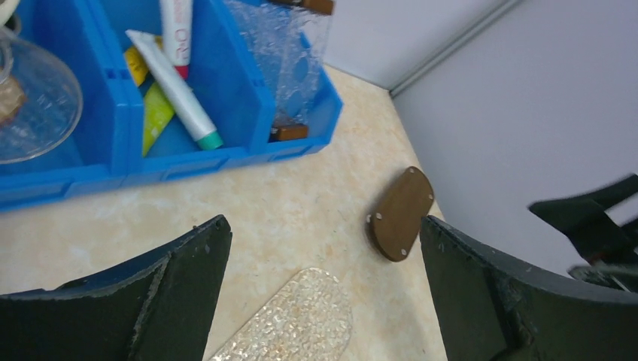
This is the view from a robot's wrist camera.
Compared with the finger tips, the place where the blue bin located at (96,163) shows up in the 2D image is higher.
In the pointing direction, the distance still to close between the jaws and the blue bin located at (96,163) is 11.9cm.
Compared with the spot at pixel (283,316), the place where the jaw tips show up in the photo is higher.
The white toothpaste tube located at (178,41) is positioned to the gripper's left.
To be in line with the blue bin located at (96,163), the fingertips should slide 20.7cm to the left.
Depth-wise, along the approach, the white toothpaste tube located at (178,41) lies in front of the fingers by 31.1cm.
